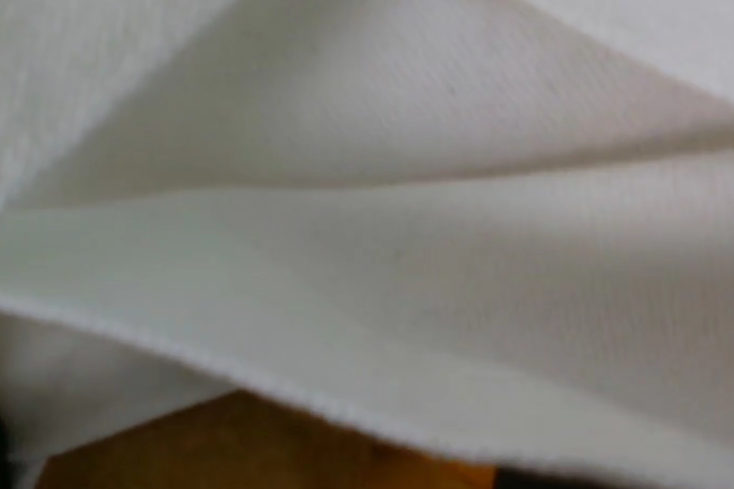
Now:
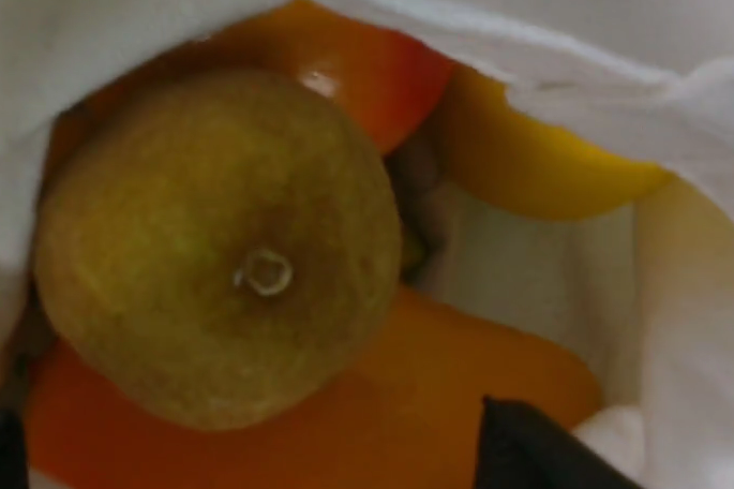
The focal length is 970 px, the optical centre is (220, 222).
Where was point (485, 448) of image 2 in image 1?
on the gripper
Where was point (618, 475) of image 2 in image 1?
on the gripper
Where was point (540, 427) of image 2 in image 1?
on the gripper
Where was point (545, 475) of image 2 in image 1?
on the gripper
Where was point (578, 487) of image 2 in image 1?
on the gripper
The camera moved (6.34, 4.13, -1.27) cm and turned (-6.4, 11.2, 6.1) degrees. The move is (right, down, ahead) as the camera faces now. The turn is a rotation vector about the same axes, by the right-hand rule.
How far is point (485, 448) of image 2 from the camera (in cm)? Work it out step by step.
Match in image 1: it moves with the camera, so can't triangulate
Depth by eye ≈ 11.2 cm
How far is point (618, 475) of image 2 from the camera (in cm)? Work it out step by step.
Match in image 1: it moves with the camera, so can't triangulate
Depth by eye ≈ 9.5 cm
